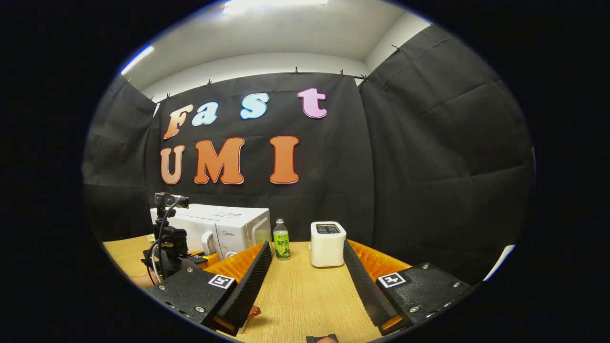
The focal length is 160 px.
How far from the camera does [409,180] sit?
602 millimetres

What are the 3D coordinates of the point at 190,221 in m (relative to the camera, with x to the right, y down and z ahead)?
(-0.331, 0.153, 0.324)

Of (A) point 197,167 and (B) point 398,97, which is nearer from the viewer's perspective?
(B) point 398,97

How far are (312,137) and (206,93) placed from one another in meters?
0.973

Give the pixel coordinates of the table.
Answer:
(305, 296)

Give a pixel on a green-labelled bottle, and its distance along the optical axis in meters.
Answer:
(281, 245), 0.528 meters

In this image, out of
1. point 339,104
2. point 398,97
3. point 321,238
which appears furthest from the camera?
point 339,104

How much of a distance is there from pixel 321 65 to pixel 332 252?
6.406 ft

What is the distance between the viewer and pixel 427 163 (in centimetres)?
50.3

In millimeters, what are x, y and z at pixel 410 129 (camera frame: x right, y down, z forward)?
(526, -257, 590)

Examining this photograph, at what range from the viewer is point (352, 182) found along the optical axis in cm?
82.4

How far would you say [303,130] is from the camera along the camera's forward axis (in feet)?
2.789

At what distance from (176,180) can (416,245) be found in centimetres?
146.3

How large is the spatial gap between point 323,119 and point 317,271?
891 mm

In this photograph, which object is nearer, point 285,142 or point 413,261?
point 413,261

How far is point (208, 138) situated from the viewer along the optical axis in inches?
31.39

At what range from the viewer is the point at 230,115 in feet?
2.708

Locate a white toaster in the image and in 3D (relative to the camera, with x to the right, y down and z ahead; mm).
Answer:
(327, 244), at (71, 255, 443)

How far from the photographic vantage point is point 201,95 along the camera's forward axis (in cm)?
83.0

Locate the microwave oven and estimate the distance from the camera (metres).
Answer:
(228, 228), 0.317 metres

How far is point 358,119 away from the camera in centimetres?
88.1
